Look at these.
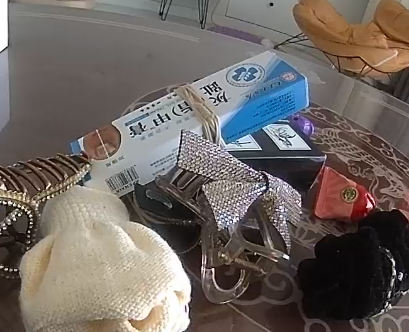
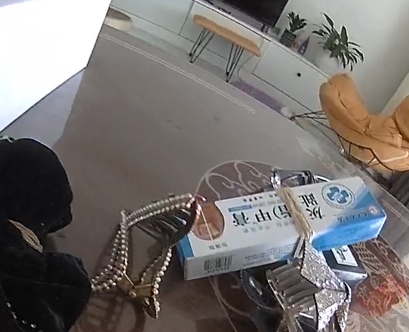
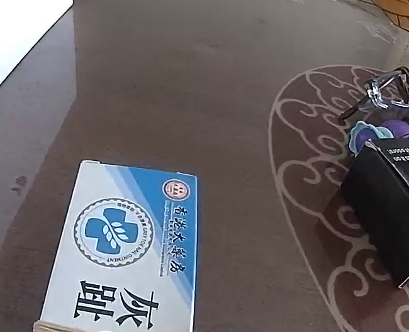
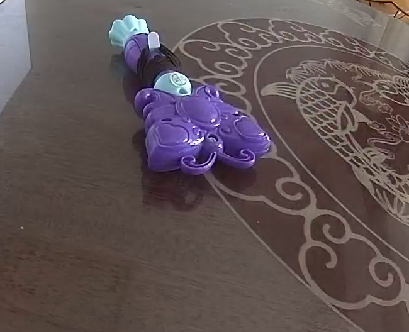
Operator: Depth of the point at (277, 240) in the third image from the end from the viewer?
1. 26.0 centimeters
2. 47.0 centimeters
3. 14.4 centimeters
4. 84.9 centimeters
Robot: 1
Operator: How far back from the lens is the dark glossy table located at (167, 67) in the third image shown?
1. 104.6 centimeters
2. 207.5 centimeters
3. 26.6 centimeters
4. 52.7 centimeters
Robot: 3
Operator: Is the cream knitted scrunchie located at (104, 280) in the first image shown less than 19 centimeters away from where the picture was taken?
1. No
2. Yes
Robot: 2
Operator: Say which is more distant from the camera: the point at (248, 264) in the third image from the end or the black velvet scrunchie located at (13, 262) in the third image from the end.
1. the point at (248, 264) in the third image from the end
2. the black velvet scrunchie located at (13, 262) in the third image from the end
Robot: 1
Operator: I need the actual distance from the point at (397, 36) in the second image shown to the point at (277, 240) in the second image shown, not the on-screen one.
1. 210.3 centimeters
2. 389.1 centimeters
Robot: 2
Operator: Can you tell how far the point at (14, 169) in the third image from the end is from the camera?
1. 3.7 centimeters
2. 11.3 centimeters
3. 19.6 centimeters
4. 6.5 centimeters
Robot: 3
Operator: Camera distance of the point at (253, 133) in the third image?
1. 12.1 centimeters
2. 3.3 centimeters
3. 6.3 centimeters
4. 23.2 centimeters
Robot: 4
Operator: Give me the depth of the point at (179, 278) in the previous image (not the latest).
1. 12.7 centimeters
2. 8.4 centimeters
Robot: 1
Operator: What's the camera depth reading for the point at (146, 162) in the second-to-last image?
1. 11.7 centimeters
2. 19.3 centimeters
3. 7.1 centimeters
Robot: 2
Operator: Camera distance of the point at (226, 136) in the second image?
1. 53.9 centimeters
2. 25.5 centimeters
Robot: 1
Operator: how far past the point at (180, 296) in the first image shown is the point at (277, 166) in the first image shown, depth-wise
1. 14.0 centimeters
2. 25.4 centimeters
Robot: 1
